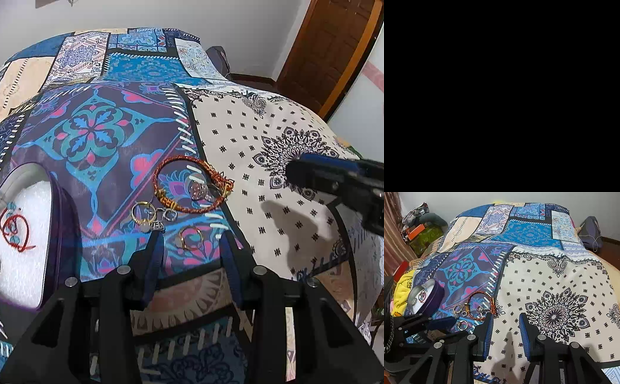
- Is the point at <497, 240> farther from the camera than the point at <490, 373>?
- Yep.
- depth from camera for the point at <461, 301>
- 21.7 cm.
- camera to the grey bag at <589, 231> distance pls
- 83.0 cm.
- The point at <573, 248> or the point at <531, 284>: which one is nearer the camera?
- The point at <531, 284>.
